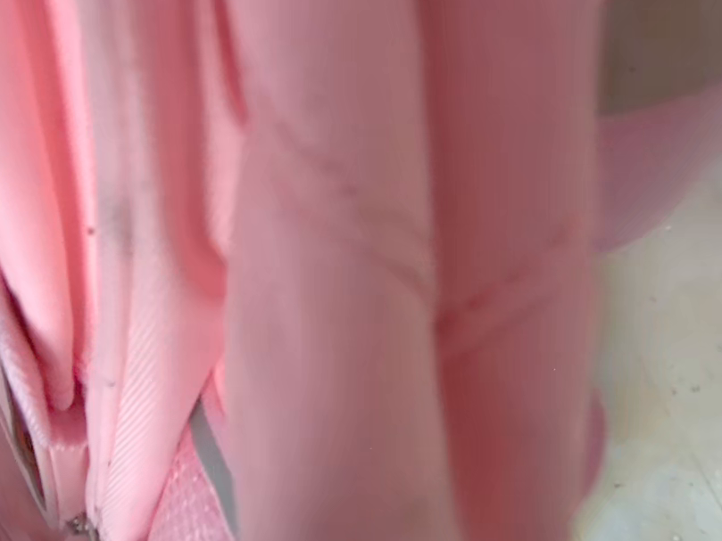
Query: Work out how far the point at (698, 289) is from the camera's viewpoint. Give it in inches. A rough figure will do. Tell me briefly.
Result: 5 inches or so.
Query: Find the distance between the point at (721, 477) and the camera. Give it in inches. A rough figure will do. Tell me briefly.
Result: I'd say 6 inches.
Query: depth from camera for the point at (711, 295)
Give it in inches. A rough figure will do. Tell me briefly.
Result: 5 inches, roughly.
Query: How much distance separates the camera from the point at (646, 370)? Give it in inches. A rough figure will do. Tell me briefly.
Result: It's roughly 6 inches from the lens.
